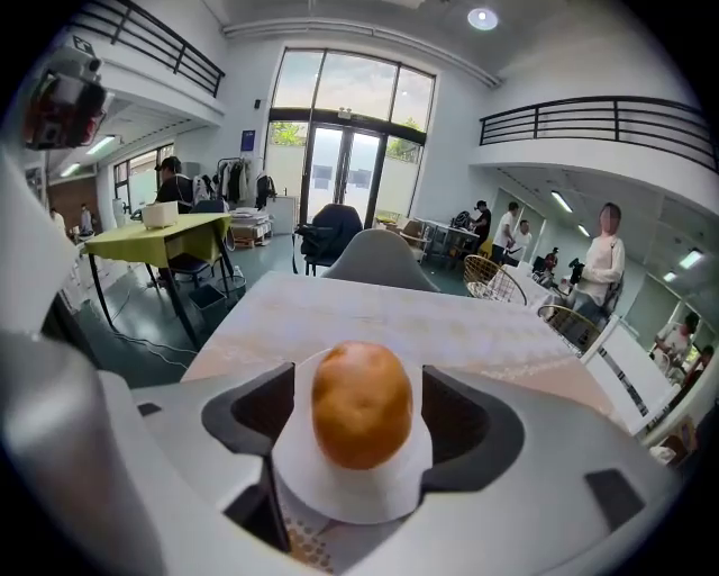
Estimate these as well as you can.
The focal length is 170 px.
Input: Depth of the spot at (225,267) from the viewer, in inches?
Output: 46.1
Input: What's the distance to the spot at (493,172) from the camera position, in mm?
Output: 3266
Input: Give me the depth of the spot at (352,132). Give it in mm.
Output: 2922
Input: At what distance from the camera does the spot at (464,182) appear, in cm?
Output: 339.6
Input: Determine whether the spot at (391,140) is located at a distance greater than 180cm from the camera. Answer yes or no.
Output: Yes.
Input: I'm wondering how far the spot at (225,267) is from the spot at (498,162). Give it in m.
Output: 4.765
